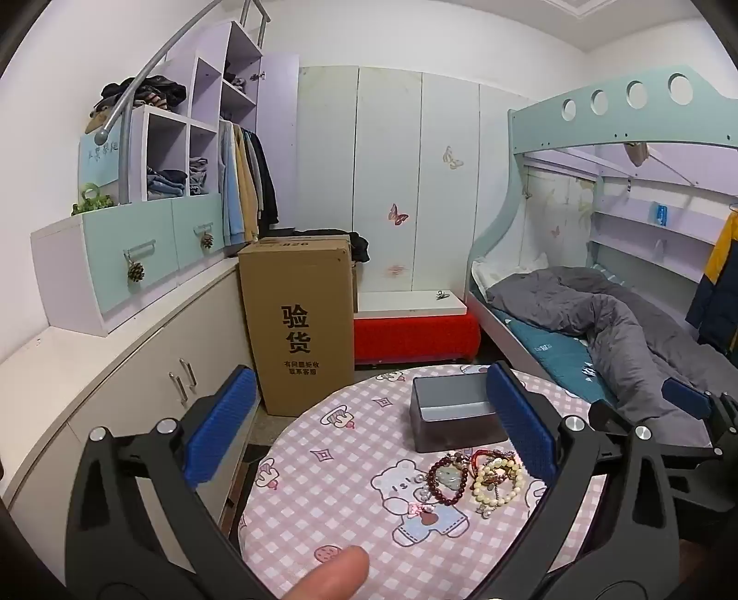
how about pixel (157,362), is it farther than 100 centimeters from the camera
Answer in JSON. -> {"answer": false}
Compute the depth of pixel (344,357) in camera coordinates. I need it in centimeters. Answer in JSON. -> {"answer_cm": 119.8}
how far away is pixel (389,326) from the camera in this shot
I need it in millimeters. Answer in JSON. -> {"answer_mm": 1541}
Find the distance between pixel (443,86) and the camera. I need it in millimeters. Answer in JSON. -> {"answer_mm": 1458}
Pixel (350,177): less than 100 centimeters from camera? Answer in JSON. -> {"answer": false}
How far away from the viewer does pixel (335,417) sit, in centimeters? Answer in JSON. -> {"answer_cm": 40.9}
